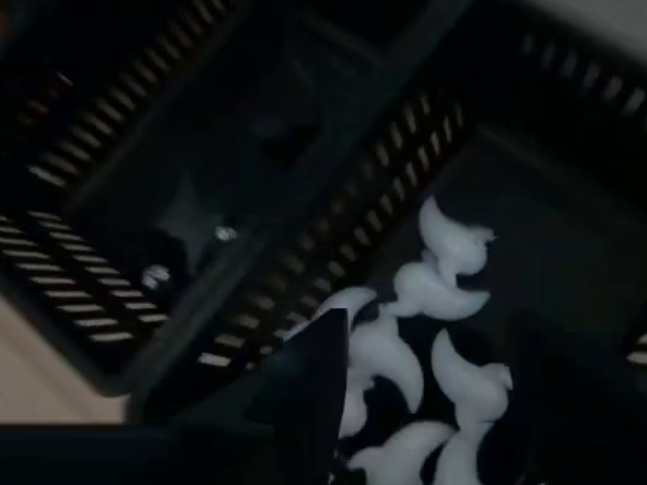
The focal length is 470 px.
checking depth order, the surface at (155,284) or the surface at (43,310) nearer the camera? Between the surface at (155,284) and the surface at (43,310), the one closer to the camera is the surface at (43,310).
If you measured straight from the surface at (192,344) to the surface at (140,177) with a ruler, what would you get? The vector from the surface at (192,344) to the surface at (140,177) has a length of 100 millimetres.
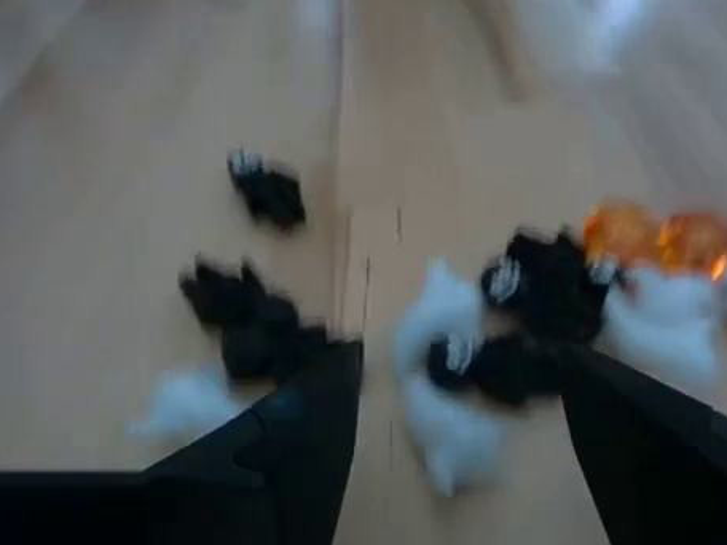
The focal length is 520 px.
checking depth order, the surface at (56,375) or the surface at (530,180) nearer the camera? Between the surface at (56,375) and the surface at (530,180), the one closer to the camera is the surface at (56,375).
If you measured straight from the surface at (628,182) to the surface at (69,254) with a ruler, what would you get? The vector from the surface at (628,182) to the surface at (69,254) has a length of 195 millimetres.
